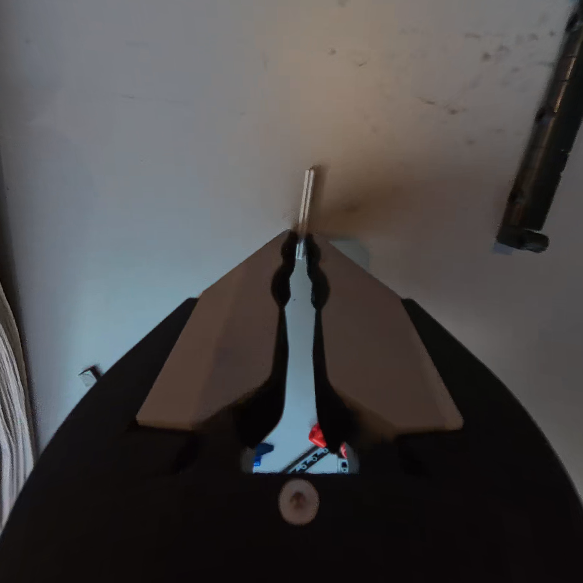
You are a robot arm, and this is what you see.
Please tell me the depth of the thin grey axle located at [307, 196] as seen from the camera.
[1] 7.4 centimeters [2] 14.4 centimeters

2

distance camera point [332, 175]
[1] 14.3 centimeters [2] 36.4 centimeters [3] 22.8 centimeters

1

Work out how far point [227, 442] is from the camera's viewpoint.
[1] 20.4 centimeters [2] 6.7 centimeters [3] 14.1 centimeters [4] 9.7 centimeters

2

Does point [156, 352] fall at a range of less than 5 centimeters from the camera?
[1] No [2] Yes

1

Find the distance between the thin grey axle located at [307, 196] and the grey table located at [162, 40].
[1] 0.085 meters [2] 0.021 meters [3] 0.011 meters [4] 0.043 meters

1

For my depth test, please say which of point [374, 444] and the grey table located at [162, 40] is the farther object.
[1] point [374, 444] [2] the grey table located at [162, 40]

2

